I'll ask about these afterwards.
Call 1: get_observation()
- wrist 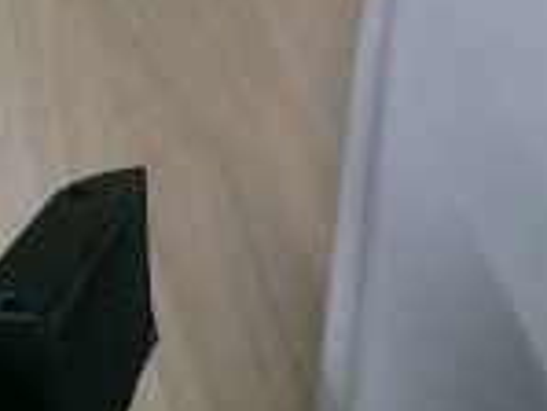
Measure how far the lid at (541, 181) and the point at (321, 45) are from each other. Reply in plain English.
Approximately 6.4 centimeters.
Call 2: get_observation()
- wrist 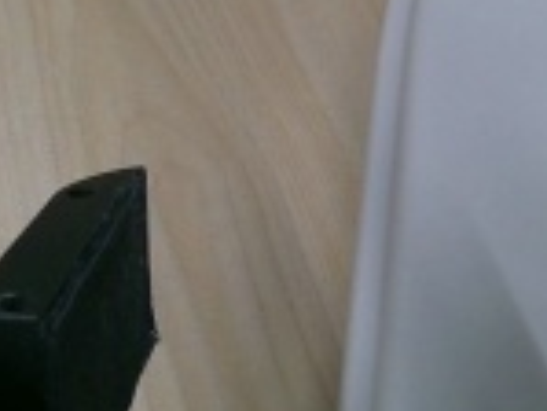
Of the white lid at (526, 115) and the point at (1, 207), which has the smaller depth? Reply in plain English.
The white lid at (526, 115) is in front.
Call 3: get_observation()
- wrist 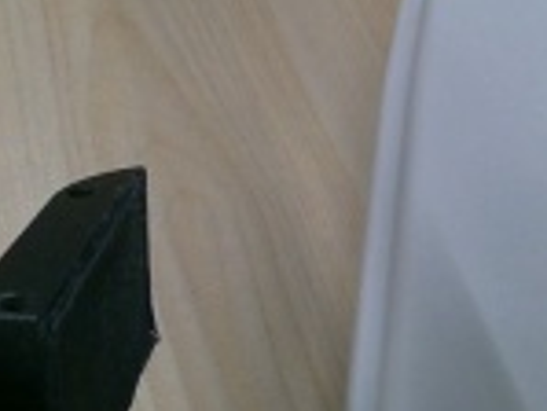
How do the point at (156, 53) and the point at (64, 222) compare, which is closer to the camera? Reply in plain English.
Pretty sure it's the point at (64, 222).
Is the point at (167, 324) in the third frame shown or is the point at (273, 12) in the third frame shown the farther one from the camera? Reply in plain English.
The point at (273, 12) in the third frame shown is farther.
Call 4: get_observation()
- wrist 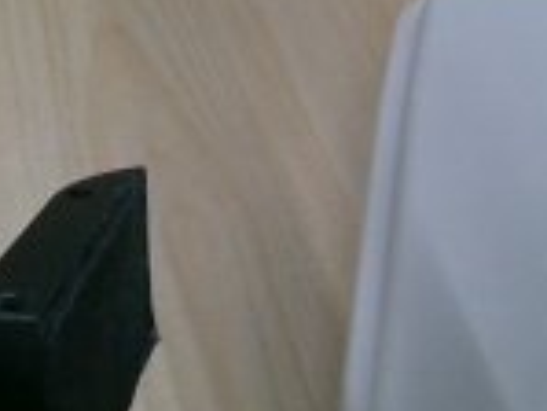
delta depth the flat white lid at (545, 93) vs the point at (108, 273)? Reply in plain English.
Something like 6.9 centimeters.
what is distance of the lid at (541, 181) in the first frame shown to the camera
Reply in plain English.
The lid at (541, 181) in the first frame shown sits about 13.5 centimeters away.
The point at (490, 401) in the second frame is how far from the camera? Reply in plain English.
Approximately 12.2 centimeters.
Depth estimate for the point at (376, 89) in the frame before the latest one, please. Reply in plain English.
18.3 centimeters, roughly.
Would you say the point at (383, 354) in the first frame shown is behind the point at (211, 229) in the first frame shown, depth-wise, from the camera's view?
no
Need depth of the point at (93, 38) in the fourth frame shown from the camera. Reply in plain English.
Roughly 19.7 centimeters from the viewpoint.
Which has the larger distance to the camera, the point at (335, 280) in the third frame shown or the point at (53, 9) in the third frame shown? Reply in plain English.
It's the point at (53, 9) in the third frame shown.
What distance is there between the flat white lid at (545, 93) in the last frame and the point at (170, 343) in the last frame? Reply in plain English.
Close to 9.0 centimeters.
